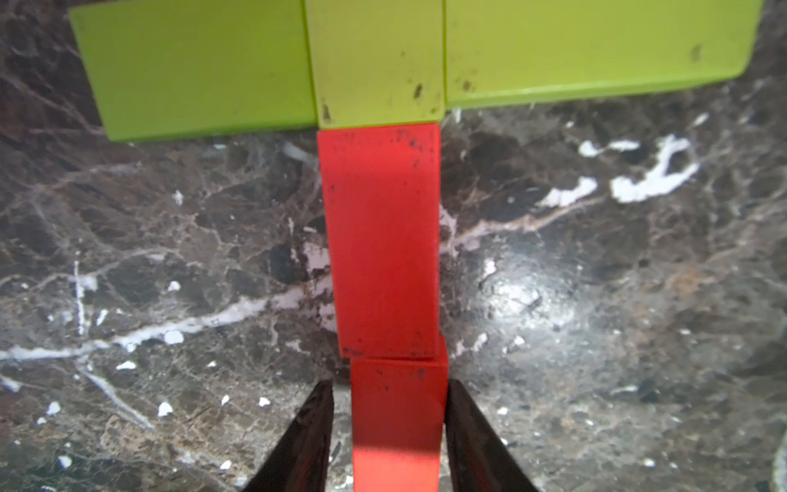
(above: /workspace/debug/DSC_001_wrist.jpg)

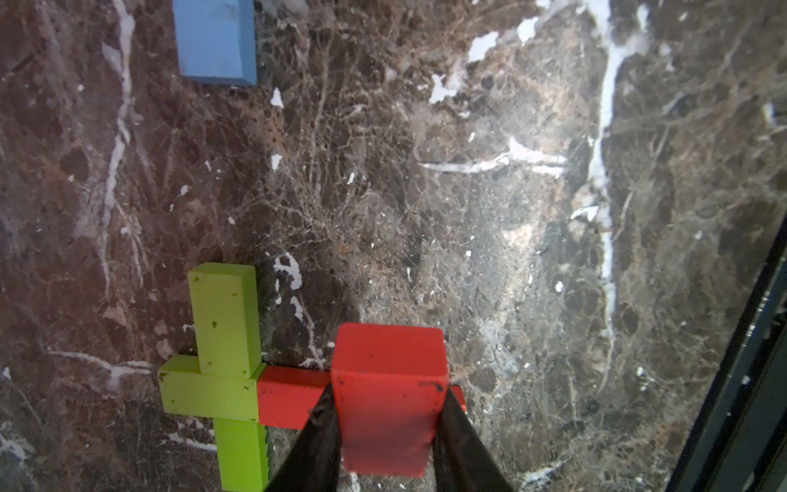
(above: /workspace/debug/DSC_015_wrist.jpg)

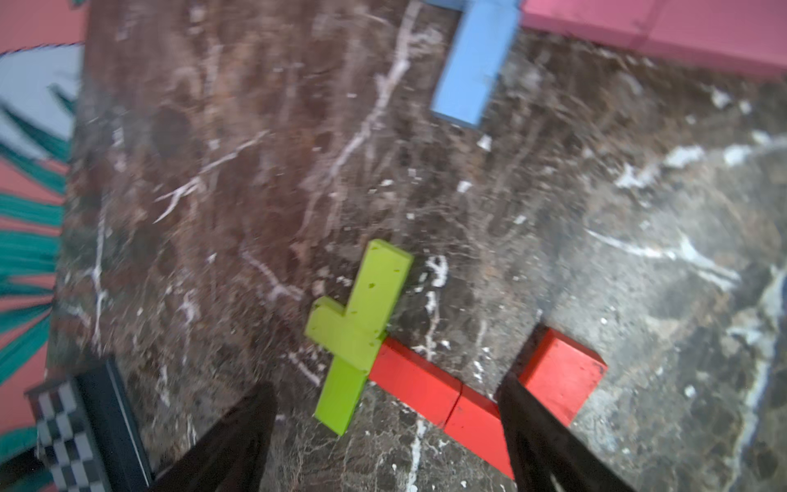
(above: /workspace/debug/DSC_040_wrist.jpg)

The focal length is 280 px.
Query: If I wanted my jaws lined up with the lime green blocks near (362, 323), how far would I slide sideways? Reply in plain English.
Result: For the fingers to line up with the lime green blocks near (362, 323), the hand should shift 0.7 inches left.
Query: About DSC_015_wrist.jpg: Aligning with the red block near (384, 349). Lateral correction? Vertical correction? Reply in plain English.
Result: Before approaching the red block near (384, 349), the arm must first move 0.0 inches left and 1.1 inches up.
